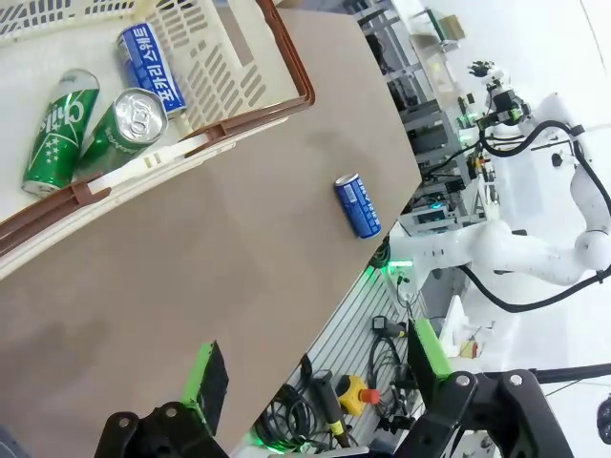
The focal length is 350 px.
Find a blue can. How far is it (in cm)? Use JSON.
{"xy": [358, 205], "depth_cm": 69.4}
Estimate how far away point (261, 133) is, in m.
0.565
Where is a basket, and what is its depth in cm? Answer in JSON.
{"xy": [239, 76], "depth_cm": 34.4}
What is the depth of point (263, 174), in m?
0.555
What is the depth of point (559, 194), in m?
2.882
